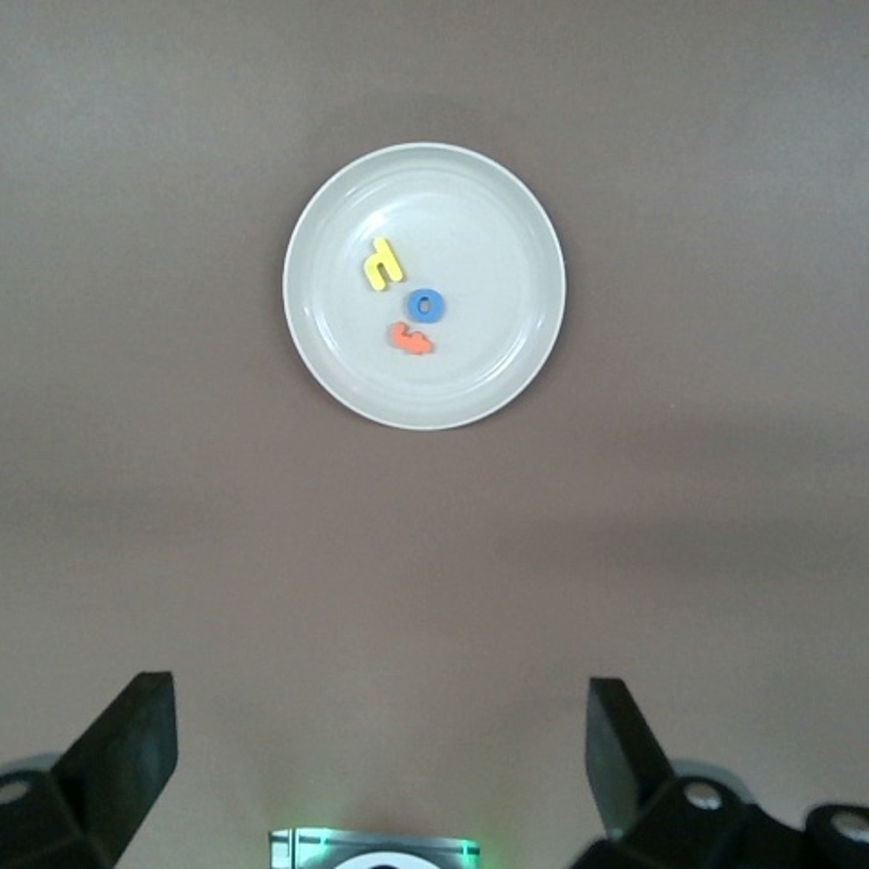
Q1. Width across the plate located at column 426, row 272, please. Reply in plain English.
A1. In reality, the plate located at column 426, row 272 is 19.6 cm wide.

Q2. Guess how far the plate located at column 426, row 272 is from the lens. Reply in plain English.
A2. The z-distance from the camera to the plate located at column 426, row 272 is 50.7 cm.

